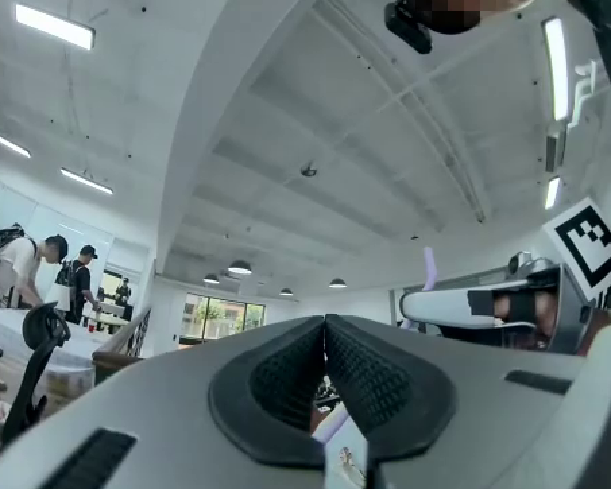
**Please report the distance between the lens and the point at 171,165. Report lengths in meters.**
Approximately 1.310m.

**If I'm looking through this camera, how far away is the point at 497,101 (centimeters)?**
Approximately 152.7cm.

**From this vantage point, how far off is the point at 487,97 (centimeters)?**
Approximately 152.9cm.

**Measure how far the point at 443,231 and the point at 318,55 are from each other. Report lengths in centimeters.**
Approximately 541.5cm.

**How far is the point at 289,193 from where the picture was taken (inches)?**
Approximately 160.3in.

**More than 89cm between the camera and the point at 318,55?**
Yes.

